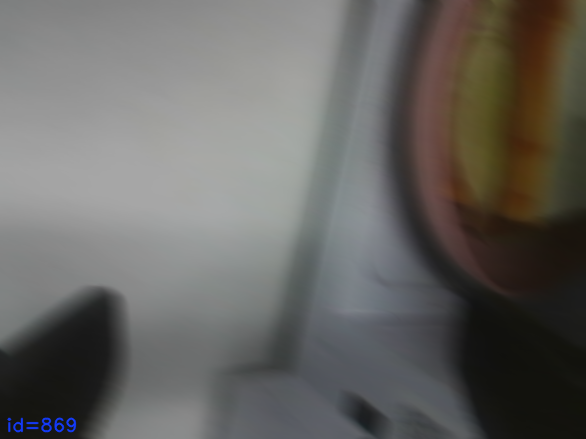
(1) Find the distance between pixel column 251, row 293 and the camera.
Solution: Around 29 cm.
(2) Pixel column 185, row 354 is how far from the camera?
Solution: Around 28 cm.
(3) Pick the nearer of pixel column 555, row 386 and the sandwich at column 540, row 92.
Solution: Pixel column 555, row 386.
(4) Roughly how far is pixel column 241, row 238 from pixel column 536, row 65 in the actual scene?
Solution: Around 18 cm.
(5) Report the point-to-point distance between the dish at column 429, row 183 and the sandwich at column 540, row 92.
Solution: Around 8 cm.
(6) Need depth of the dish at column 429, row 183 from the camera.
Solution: Around 25 cm.
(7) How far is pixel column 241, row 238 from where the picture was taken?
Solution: Around 28 cm.
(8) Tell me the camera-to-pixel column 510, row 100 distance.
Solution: Around 27 cm.
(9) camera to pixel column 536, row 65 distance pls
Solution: Around 26 cm.
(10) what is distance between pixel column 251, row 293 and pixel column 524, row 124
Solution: Around 17 cm.
